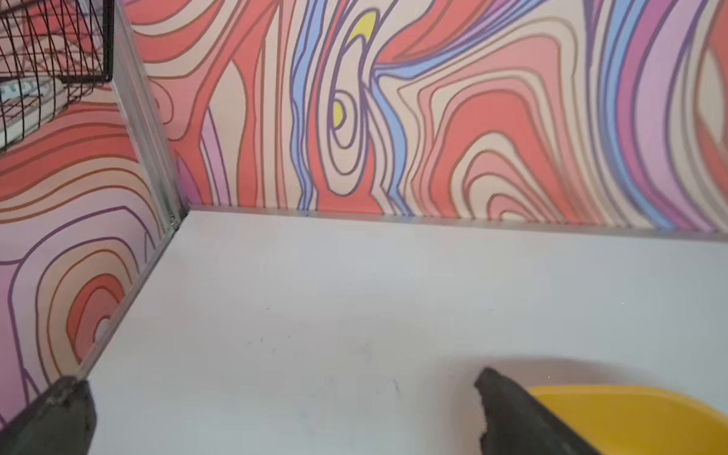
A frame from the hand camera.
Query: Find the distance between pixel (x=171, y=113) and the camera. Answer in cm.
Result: Roughly 52.3 cm
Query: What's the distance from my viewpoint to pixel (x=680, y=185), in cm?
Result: Roughly 55.3 cm
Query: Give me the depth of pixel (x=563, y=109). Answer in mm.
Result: Roughly 504 mm
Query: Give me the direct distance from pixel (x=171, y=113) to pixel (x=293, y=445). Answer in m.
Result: Roughly 0.412 m
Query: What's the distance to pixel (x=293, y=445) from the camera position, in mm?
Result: Roughly 366 mm
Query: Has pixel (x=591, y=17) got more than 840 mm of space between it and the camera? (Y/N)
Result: N
